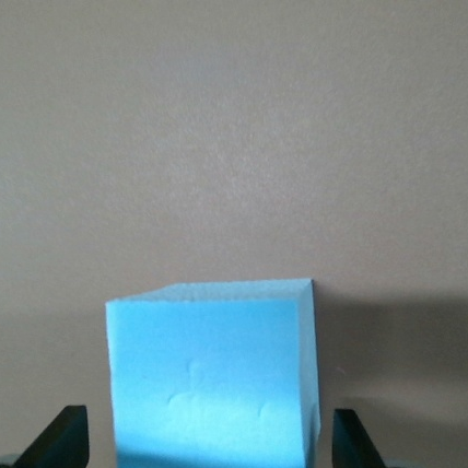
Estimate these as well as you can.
how about the sky-blue block, up or down from the gripper's centerline in the gripper cam?
=> up
Can you tell how far the sky-blue block is from the camera in centimeters? Just the number.
=> 11.3
